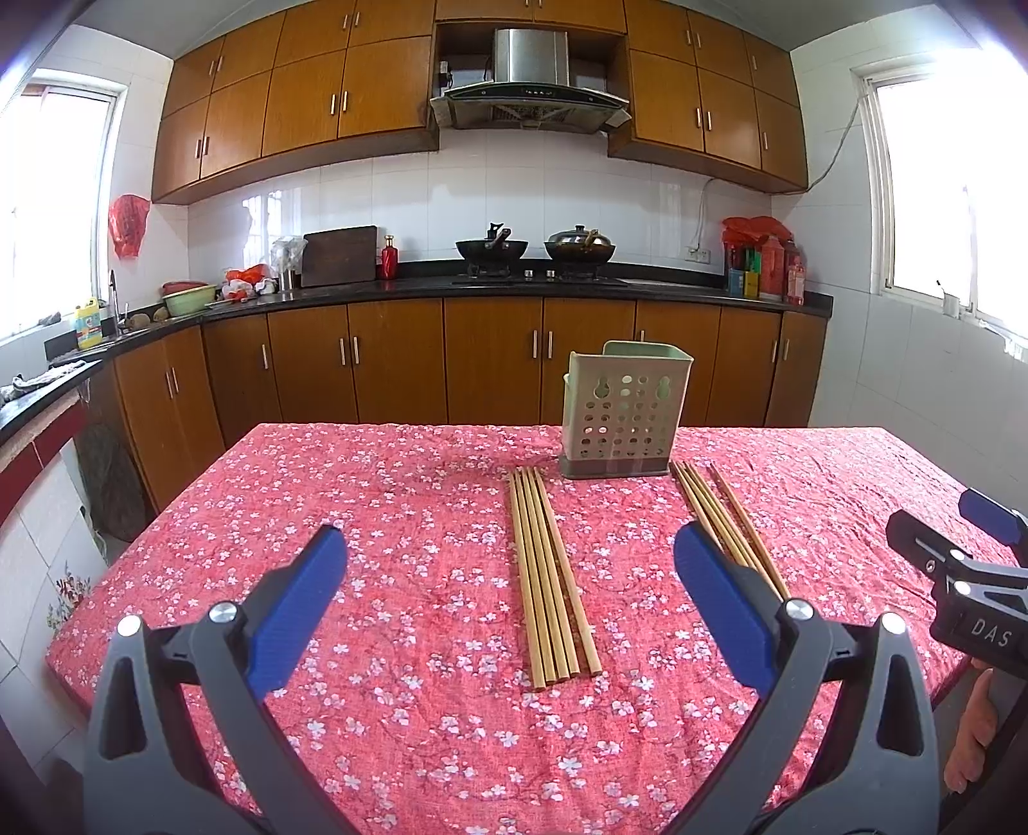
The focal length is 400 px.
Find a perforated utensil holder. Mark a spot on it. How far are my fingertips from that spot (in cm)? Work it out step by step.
Where the fingertips would meet: at (512, 522), depth ≈ 13.1 cm
Perforated utensil holder: at (620, 414), depth ≈ 41.2 cm
Forward = object depth - fingertip depth = 41.2 - 13.1 = 28.1 cm
Right of the fingertips ≈ 11.5 cm
Down from the fingertips ≈ -4.0 cm
Total distance = √(forward² + right² + down²) = √(28.1² + 11.5² + (-4.0)²) = 30.6 cm
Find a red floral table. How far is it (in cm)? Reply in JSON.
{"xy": [399, 514], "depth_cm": 37.3}
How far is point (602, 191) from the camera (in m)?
1.818
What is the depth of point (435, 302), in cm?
143.5
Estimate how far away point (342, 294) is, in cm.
140.5
